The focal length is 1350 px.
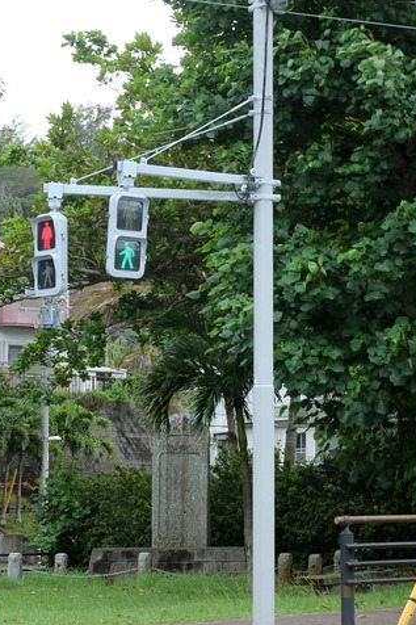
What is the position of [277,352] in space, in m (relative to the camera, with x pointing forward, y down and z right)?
(16.84, 0.50, 0.86)

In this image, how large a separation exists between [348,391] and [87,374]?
31.7ft

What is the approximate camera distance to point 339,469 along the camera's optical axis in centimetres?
2651

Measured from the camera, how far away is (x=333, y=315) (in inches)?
678

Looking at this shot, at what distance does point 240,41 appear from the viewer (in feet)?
59.5

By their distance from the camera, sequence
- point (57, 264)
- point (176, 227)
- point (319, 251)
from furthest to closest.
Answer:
point (176, 227) > point (319, 251) > point (57, 264)

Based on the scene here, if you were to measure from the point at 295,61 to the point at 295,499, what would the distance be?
11971 millimetres

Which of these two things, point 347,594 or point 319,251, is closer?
point 347,594

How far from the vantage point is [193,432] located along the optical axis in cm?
2667

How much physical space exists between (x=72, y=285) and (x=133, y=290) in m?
1.13

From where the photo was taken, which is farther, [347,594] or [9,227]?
[9,227]

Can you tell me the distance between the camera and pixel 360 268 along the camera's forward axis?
16.3m

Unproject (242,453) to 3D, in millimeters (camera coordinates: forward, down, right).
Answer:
(23825, 2467, 598)

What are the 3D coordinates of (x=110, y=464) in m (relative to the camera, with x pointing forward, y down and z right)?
(49.53, 5.50, -3.52)

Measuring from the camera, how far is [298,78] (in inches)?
653

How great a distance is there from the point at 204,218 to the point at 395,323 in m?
7.73

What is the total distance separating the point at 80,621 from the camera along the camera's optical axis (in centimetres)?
1556

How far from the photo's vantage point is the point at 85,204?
23.4 metres

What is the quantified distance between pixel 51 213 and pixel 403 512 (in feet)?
45.8

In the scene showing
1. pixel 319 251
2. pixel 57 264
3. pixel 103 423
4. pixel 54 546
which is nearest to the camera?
pixel 57 264

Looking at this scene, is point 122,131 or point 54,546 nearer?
point 122,131

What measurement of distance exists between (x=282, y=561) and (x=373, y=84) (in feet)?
30.0

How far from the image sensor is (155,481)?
27.2 meters
